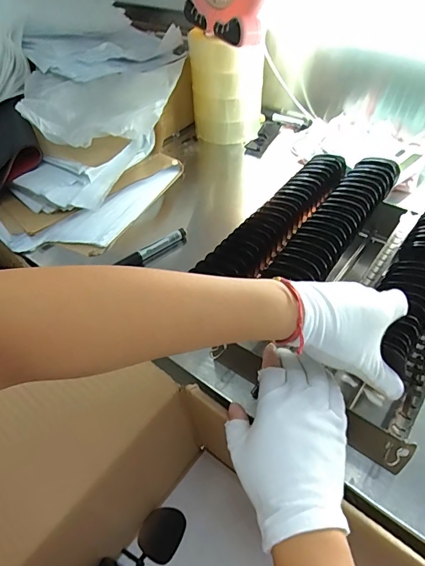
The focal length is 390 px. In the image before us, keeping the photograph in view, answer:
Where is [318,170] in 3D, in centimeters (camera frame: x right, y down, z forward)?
(14.4, -15.2, 53.0)

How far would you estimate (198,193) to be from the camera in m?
0.847

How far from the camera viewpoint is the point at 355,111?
81.4 centimetres

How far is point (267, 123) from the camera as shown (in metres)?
0.846

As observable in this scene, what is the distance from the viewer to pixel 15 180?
628 millimetres

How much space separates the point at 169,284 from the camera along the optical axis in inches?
9.75

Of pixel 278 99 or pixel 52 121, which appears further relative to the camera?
pixel 278 99

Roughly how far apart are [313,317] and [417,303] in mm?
142

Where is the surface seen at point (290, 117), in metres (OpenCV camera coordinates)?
(0.167, -0.356, 0.844)

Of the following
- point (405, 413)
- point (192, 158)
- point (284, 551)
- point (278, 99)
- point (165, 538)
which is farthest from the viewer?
point (278, 99)

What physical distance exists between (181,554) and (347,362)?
29.3cm

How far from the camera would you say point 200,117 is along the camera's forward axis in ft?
2.648

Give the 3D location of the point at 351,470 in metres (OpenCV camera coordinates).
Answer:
(0.128, 0.174, 0.362)

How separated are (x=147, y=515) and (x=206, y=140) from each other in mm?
675

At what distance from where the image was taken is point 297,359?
1.191ft

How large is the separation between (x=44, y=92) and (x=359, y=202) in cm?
55.9

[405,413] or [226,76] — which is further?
[226,76]

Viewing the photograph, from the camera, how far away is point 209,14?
2.217 feet

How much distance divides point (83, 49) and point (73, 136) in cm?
23.0

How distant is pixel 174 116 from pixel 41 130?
303mm

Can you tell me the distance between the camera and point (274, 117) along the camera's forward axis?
2.783 ft

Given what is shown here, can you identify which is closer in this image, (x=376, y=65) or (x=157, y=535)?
(x=157, y=535)

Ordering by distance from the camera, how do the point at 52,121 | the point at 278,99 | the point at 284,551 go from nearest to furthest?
the point at 284,551 < the point at 52,121 < the point at 278,99
